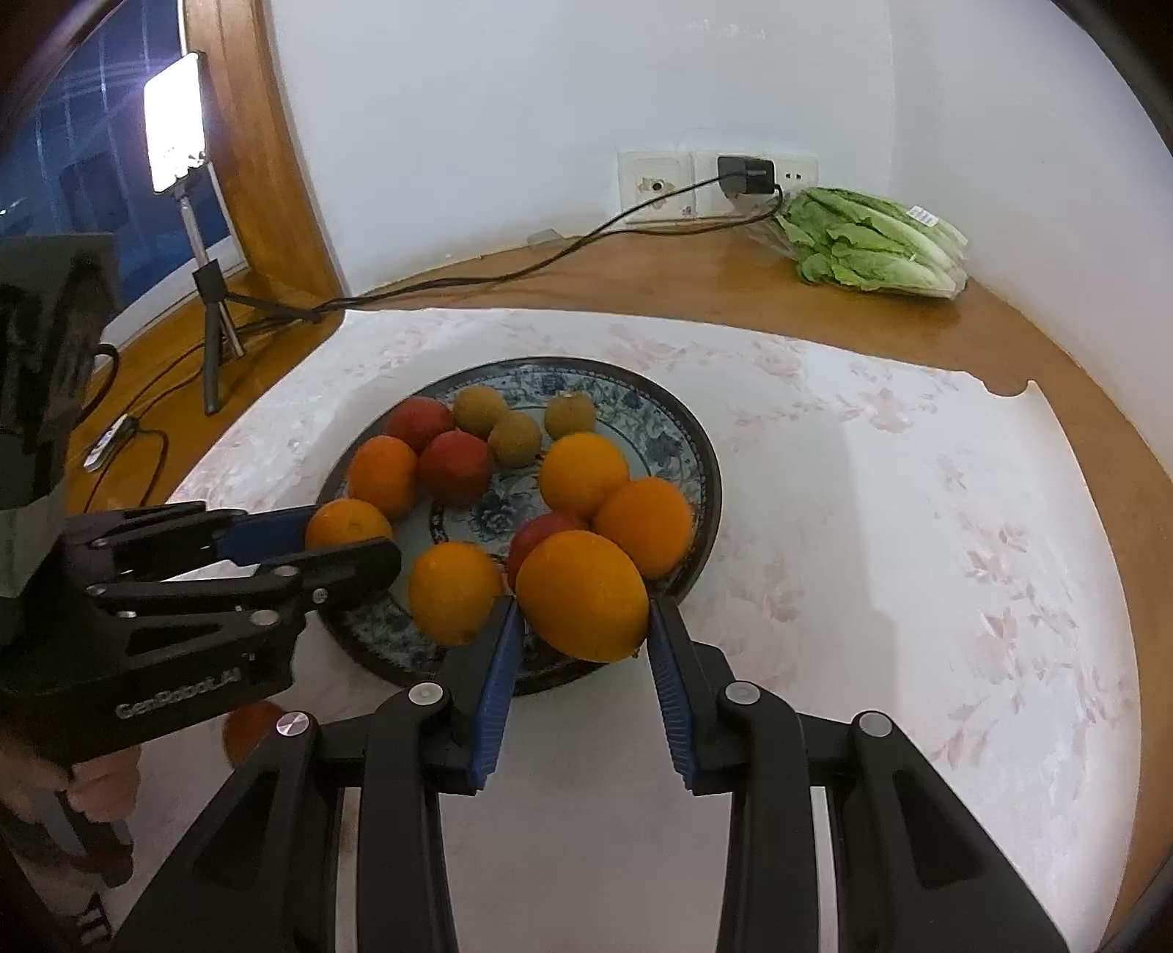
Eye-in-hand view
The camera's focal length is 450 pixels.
**Question:** Would the red fruit @ (x=458, y=461) lead if the larger orange @ (x=580, y=594) and the red fruit @ (x=458, y=461) got reeled in toward the camera together?
**Answer:** no

**Question:** Does reaching the red fruit @ (x=458, y=461) with the camera take a longer move than reaching the larger orange @ (x=580, y=594)?
**Answer:** yes

